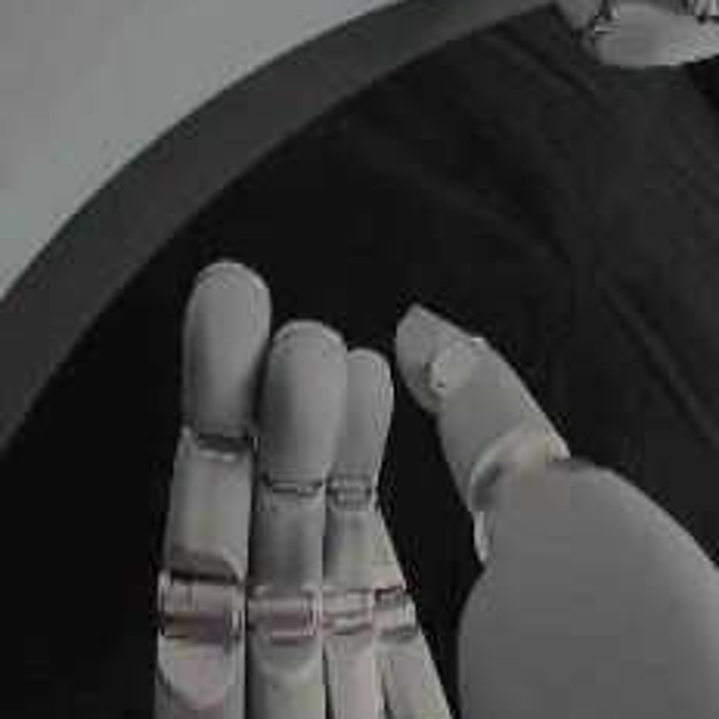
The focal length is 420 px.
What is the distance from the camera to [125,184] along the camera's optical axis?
18.4 cm

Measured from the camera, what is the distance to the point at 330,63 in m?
0.262

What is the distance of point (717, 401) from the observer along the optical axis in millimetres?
924

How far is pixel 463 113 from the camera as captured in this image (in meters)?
0.957

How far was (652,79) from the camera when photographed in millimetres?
1457

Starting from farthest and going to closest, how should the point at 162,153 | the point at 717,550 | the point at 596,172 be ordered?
the point at 596,172
the point at 717,550
the point at 162,153

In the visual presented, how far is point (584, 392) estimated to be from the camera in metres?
0.785

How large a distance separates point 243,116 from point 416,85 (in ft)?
2.760

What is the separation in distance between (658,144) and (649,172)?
0.215 m

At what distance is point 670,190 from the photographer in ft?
3.901

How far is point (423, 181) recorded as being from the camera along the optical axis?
0.841 metres

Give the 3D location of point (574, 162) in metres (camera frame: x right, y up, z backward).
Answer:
(0.551, 0.464, -1.034)

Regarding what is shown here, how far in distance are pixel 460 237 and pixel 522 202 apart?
21.6cm

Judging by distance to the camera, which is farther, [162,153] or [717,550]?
[717,550]

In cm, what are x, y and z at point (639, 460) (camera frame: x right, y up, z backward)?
(61.0, -15.0, -76.9)

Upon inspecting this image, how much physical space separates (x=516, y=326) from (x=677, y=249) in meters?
0.777

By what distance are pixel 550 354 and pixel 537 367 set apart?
0.149ft

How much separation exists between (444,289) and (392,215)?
0.149m

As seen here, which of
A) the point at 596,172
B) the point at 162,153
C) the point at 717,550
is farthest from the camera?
the point at 596,172

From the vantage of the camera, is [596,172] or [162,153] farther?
[596,172]

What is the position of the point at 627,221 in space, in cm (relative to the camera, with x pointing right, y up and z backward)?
(72.1, 35.8, -102.8)

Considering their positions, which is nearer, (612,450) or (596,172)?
(612,450)

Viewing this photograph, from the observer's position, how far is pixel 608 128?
1.161m
